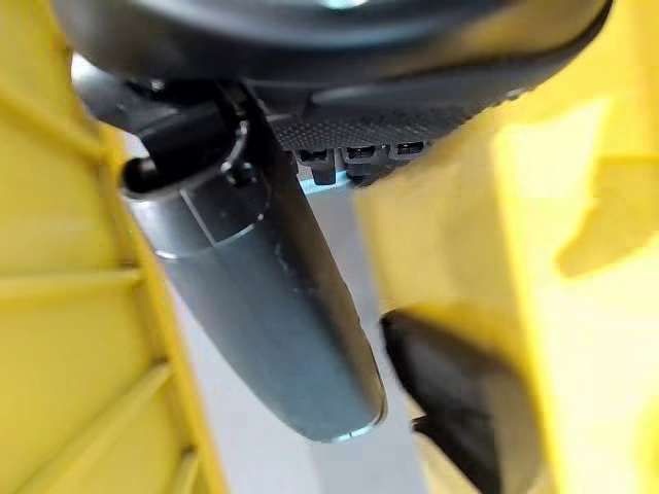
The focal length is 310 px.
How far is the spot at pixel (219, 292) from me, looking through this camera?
~6.3 cm
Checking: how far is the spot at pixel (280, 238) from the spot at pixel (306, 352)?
~3.0 cm
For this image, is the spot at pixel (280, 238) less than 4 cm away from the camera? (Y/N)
N
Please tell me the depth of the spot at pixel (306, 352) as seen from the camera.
~7.5 cm
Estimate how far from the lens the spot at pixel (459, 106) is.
~6.1 cm
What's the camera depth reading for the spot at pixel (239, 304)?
~6.4 cm
